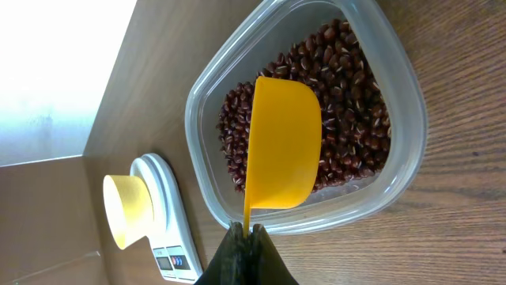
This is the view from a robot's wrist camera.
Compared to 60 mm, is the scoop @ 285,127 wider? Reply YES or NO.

NO

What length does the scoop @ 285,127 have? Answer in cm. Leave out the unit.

5.6

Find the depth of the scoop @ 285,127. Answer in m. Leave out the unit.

0.103

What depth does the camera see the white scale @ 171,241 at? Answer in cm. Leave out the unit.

40.7

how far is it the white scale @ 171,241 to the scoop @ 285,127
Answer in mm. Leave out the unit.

373

